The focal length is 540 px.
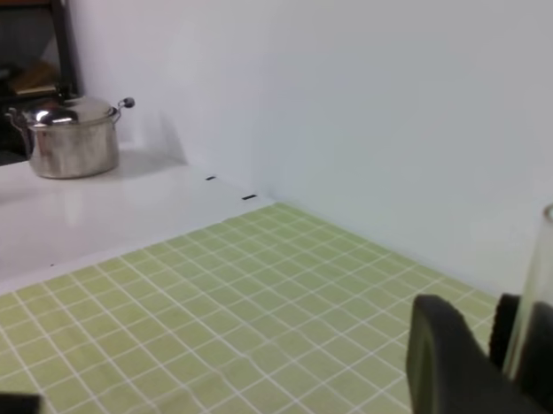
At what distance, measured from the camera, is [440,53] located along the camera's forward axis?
0.719 m

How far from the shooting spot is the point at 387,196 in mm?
847

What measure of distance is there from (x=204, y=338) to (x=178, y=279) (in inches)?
5.82

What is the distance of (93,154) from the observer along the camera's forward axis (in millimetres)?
1223

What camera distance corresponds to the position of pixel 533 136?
65.2 centimetres

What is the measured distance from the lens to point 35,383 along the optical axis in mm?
566

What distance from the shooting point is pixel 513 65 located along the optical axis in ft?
2.132

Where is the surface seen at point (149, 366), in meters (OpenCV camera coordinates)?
(-0.141, 0.178, 0.594)

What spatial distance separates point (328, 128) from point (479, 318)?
390 millimetres

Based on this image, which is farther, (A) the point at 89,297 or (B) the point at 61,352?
(A) the point at 89,297

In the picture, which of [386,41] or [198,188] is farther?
[198,188]

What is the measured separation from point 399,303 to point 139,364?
1.123 feet

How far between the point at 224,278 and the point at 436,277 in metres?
0.308

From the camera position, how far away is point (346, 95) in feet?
2.823

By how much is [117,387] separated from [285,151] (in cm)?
56.6

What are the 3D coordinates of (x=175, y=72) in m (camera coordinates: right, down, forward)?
(-0.229, -0.305, 1.238)

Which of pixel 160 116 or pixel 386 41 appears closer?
pixel 386 41

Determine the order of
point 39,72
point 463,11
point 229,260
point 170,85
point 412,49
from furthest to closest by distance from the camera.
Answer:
1. point 39,72
2. point 170,85
3. point 229,260
4. point 412,49
5. point 463,11

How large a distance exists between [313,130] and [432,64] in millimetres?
259

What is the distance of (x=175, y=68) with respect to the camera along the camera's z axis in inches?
48.71

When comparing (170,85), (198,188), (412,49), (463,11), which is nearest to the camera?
(463,11)

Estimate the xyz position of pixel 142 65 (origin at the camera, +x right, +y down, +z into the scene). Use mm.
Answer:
(-334, -351, 1353)

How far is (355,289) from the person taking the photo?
2.467 feet
